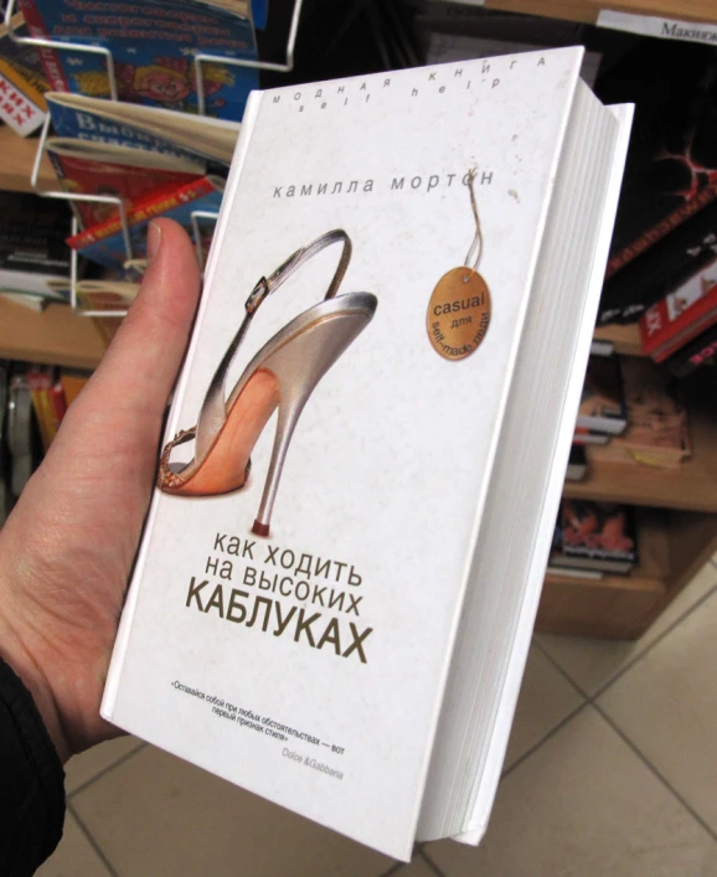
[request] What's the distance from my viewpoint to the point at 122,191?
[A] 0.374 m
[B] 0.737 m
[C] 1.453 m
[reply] A
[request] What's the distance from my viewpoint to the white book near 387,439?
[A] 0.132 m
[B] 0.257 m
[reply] B
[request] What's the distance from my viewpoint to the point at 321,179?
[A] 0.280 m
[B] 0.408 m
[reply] A
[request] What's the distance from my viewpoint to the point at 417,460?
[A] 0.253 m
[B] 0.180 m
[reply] A
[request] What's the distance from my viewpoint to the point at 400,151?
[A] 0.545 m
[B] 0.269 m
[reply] B
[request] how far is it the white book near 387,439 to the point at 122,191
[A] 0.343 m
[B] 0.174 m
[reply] B
